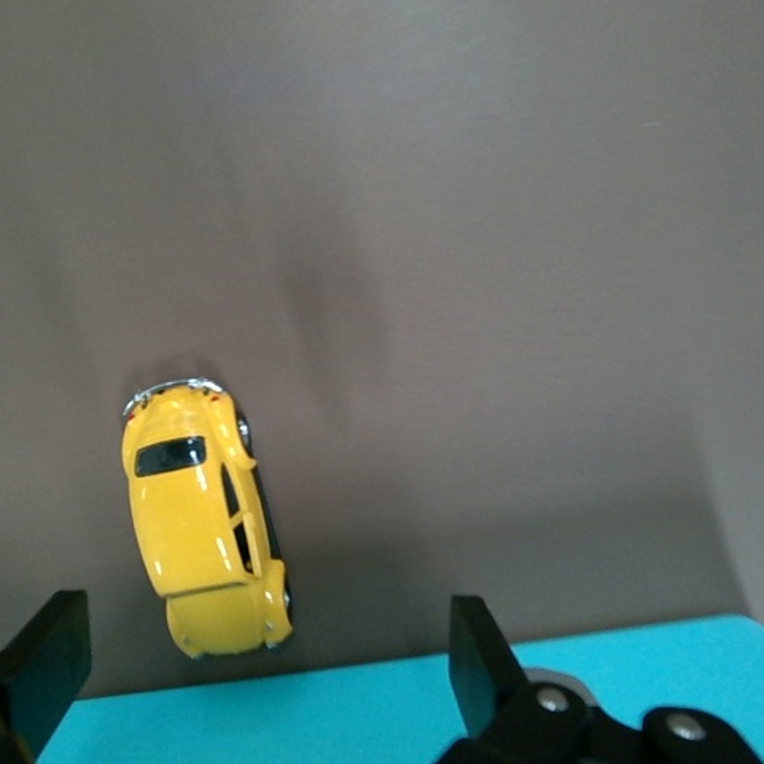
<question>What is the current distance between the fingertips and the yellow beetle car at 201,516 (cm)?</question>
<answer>5.5</answer>
